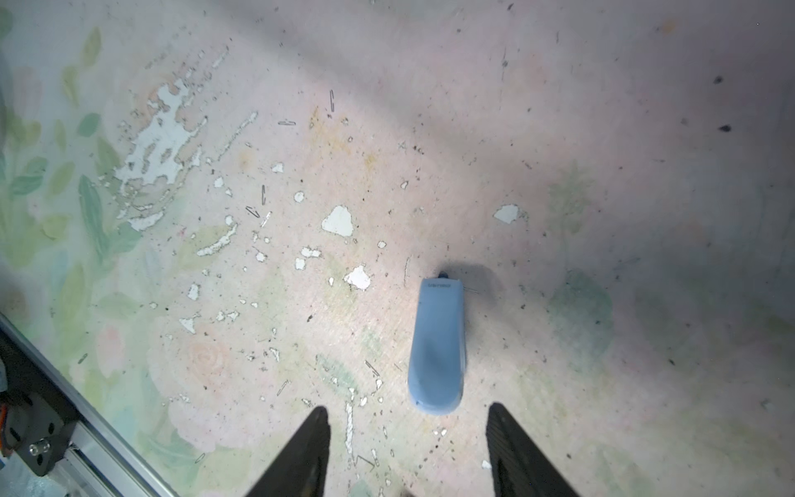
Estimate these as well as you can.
The closed stapler at [439, 348] sits on which side of the fingers, left or right? Tell me briefly. Answer: Relative to the gripper, the closed stapler at [439, 348] is on the right.
How far does the TCP still need to travel forward to reach the level of the closed stapler at [439, 348]? Tell me briefly. Answer: The gripper's remaining advance to be level with the closed stapler at [439, 348] is 0.033 m.
